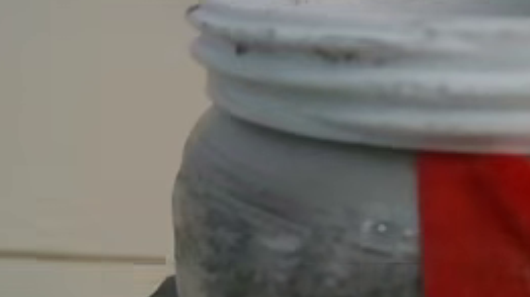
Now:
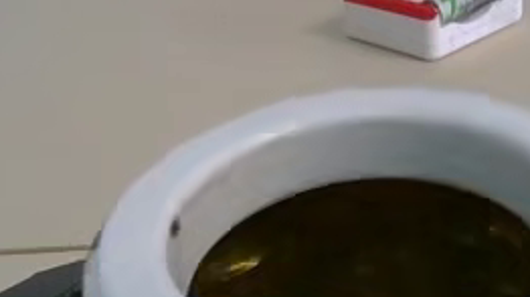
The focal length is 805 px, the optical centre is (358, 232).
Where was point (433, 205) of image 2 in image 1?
moved
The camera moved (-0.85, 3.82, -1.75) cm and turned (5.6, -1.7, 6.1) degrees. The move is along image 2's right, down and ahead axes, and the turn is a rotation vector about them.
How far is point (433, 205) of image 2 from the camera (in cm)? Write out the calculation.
Same point in image 1: it moved, so can't triangulate
Estimated depth ≈ 7.7 cm
